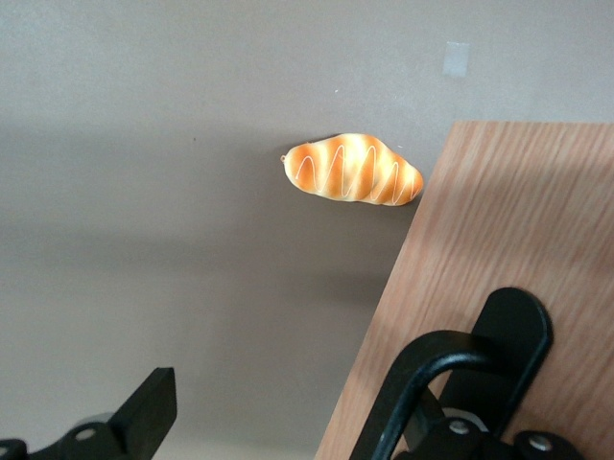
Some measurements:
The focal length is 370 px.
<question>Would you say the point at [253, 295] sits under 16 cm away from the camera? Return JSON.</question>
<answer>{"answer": false}</answer>
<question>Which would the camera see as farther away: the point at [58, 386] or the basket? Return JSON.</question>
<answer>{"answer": null}</answer>
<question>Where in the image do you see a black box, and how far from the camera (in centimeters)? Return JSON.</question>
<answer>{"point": null, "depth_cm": null}</answer>
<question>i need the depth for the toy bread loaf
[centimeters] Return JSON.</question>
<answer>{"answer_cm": 32.6}</answer>
